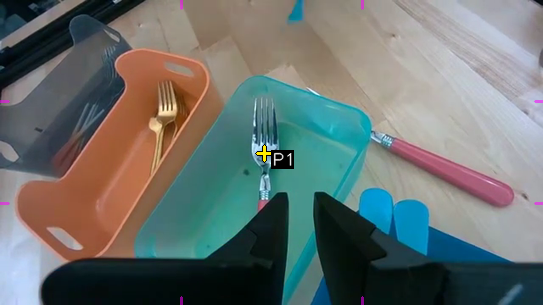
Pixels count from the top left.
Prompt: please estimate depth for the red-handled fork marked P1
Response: 269 mm, roughly.

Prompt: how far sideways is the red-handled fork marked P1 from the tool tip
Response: 20 mm to the left to line up with the red-handled fork marked P1.

